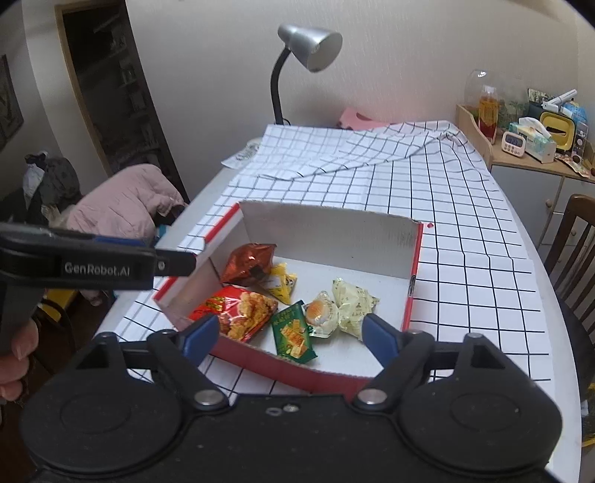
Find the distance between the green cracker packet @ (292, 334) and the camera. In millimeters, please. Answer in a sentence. Seen from the camera, the green cracker packet @ (292, 334) lies at a depth of 331mm.
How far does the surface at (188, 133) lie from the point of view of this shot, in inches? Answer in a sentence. Looking through the camera, the surface at (188, 133) is about 43.7in away.
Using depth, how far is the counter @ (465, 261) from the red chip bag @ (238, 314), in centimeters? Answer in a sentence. Taking depth into account, the counter @ (465, 261) and the red chip bag @ (238, 314) are 35.9cm apart.
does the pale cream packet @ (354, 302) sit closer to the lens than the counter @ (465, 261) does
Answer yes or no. yes
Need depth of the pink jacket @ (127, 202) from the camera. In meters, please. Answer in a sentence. The range from the camera to the pink jacket @ (127, 202) is 0.932m.
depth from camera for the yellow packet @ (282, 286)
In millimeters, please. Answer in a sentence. The yellow packet @ (282, 286) lies at roughly 391mm from the camera.
